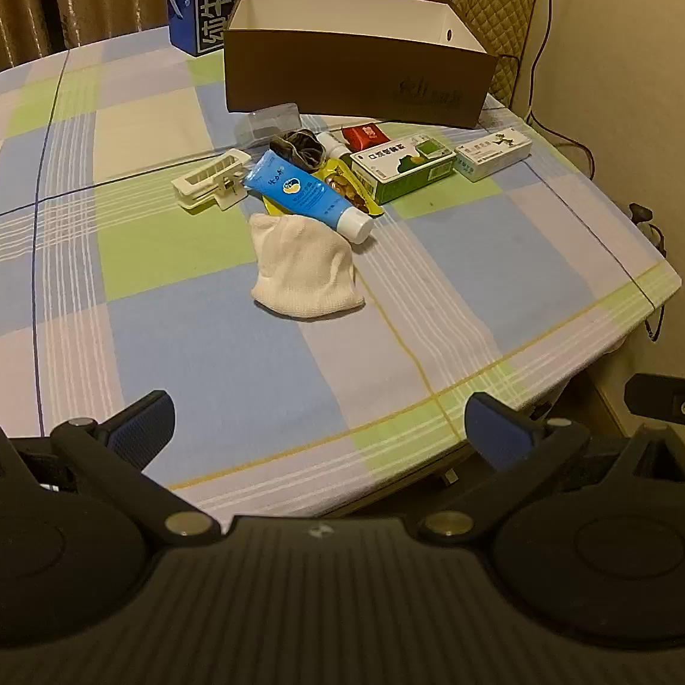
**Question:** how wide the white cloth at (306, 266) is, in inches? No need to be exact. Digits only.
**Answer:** 3

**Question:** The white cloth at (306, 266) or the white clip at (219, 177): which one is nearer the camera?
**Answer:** white cloth

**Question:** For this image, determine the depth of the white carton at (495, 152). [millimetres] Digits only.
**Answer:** 497

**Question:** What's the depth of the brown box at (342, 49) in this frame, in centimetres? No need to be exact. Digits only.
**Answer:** 48

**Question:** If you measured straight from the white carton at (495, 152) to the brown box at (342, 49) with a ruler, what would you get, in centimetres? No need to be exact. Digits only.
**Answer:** 22

